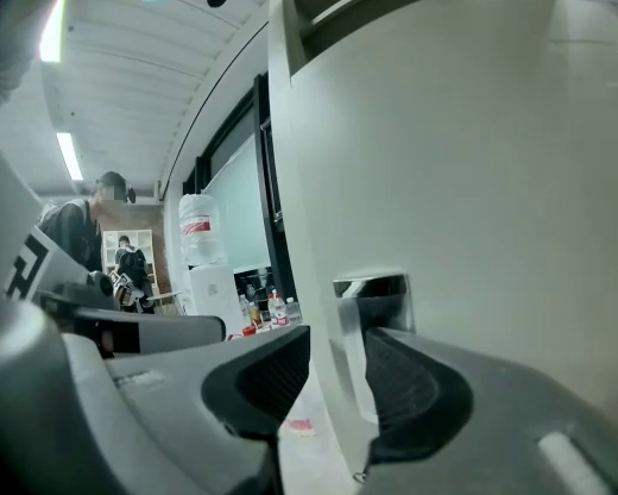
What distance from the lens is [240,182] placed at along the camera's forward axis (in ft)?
5.686

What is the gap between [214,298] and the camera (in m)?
1.043

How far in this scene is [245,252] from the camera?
178.0 centimetres

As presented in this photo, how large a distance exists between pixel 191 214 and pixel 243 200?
718 mm

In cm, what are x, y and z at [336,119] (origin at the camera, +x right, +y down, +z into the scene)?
(1.7, -9.1, 11.0)

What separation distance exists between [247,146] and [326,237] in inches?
74.28

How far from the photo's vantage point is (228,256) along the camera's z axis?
2050 millimetres

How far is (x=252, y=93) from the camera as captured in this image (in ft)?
5.025

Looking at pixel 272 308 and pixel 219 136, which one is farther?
pixel 219 136

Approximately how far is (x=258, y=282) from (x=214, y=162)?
187.5 centimetres

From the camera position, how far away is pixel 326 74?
11.0cm

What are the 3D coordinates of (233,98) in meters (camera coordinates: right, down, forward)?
(-0.894, -1.611, 1.589)

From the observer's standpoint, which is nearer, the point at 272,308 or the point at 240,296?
the point at 272,308

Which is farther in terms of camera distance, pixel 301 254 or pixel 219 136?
pixel 219 136

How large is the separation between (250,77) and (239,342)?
2235mm

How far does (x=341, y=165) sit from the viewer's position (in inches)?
4.42

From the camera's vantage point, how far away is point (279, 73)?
5.37 inches

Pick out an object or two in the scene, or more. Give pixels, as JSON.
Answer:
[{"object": "pale grey metal locker door", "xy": [493, 169]}]
